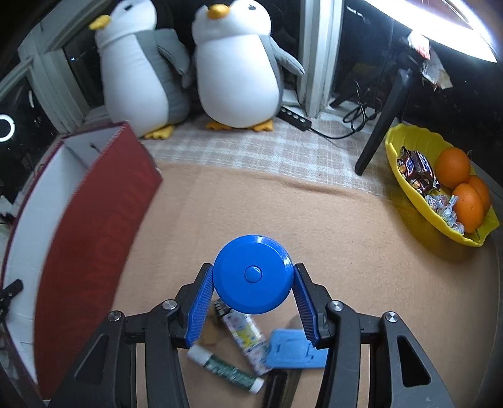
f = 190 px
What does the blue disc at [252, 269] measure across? 46 millimeters.
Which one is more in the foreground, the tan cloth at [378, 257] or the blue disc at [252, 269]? The blue disc.
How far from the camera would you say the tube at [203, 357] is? 132 millimeters.
